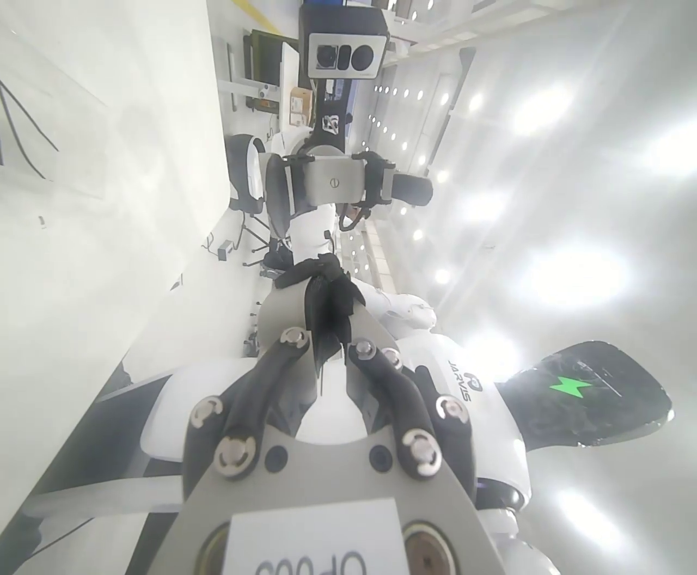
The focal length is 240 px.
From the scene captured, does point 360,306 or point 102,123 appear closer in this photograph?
point 360,306

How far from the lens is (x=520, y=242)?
13.776 ft

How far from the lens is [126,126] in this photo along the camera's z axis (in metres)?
0.320

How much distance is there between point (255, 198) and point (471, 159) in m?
4.827

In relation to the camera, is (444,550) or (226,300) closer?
(444,550)

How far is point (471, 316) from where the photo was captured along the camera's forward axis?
16.444ft

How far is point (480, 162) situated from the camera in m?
4.860

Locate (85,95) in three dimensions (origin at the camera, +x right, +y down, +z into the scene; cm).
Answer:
(-26.9, -20.4, 26.1)

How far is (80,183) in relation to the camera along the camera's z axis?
26.5 cm

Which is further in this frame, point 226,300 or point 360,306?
point 226,300

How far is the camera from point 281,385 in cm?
8.0

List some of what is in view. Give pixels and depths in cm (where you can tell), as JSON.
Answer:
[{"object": "black panel", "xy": [626, 392]}, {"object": "grey plate", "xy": [326, 474], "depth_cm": 5.5}]

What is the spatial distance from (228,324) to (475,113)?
612.5 centimetres

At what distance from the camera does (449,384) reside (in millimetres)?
404

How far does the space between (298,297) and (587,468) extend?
488.9 cm

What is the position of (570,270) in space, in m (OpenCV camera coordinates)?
(3.502, -0.220, 3.615)

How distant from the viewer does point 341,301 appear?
0.120 m
